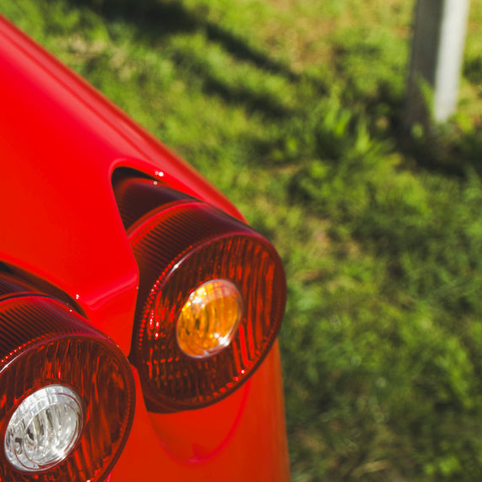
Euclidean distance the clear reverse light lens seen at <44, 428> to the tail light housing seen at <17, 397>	3.6 centimeters
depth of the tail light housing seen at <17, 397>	96.9 centimeters
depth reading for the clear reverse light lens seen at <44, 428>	99.2 centimeters
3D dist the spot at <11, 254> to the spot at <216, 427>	25.0 centimeters
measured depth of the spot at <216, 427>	116.8 centimeters
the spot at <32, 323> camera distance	97.1 centimeters
